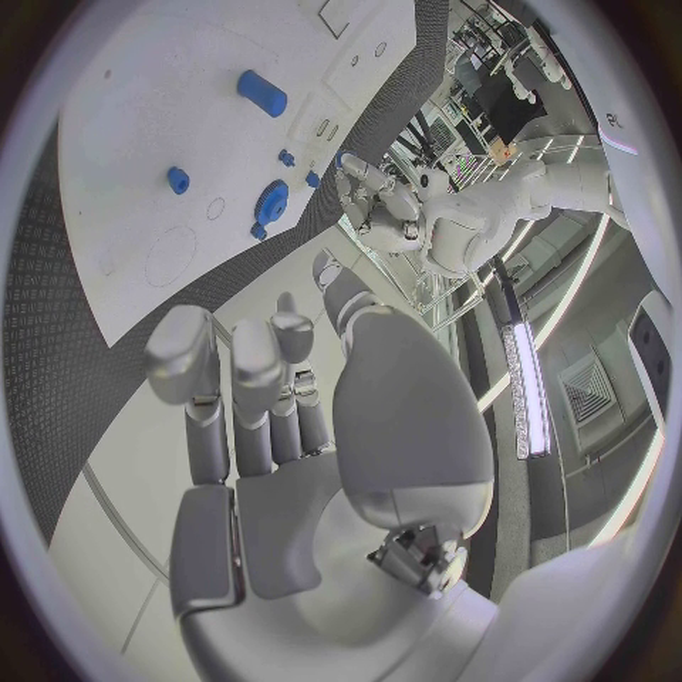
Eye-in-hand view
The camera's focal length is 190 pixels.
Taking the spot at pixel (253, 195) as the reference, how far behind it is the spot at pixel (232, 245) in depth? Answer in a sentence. I'd say 0.037 m.
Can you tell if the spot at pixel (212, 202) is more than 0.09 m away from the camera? Yes
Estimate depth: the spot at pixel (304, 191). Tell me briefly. About 0.325 m.
